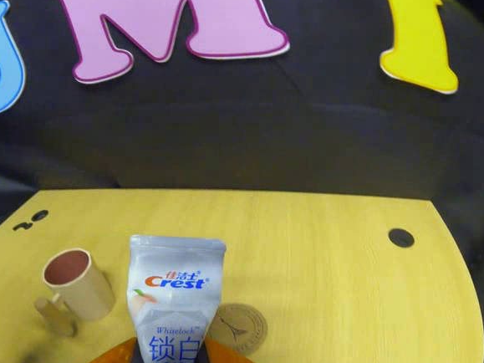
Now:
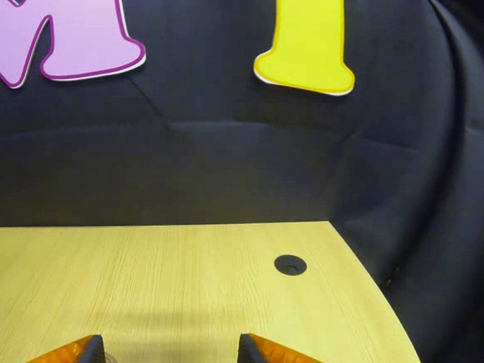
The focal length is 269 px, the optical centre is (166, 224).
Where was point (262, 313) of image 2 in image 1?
[379, 279]
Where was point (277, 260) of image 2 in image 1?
[391, 232]
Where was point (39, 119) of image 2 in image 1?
[184, 91]
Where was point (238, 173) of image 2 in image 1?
[362, 153]
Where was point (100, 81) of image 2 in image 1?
[247, 62]
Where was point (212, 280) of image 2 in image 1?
[339, 248]
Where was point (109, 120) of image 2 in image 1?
[254, 97]
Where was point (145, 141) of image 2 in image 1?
[286, 118]
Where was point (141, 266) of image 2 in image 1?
[276, 231]
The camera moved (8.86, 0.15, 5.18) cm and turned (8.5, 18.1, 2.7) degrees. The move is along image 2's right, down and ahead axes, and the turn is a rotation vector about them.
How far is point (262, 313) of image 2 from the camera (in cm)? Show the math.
In image 1: (379, 279)
Lens distortion: too large to triangulate
Depth ≈ 31.7 cm
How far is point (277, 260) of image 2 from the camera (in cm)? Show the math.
In image 1: (391, 232)
Lens distortion: too large to triangulate
Depth ≈ 40.8 cm
